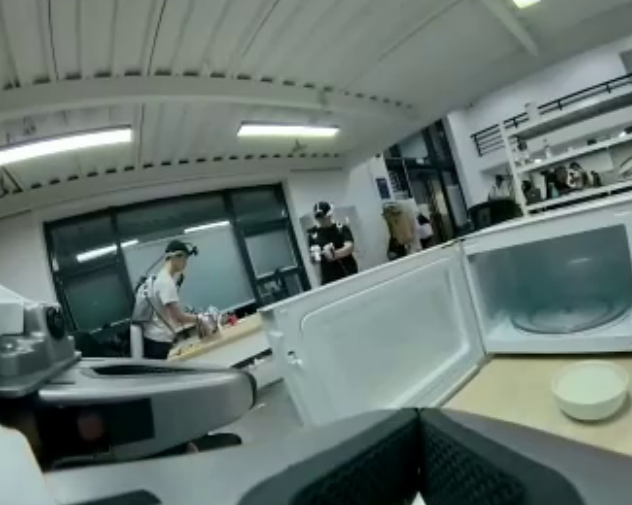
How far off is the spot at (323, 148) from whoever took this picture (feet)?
16.1 ft.
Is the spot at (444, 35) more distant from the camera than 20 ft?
No
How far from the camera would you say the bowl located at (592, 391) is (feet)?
I'd say 0.7 ft.
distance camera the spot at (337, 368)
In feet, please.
Roughly 1.2 ft from the viewpoint.
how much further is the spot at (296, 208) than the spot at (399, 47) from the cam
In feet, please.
Depth difference is 7.8 ft.
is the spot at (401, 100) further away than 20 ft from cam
No
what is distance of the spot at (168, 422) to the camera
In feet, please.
The camera is 0.4 ft from the spot at (168, 422).
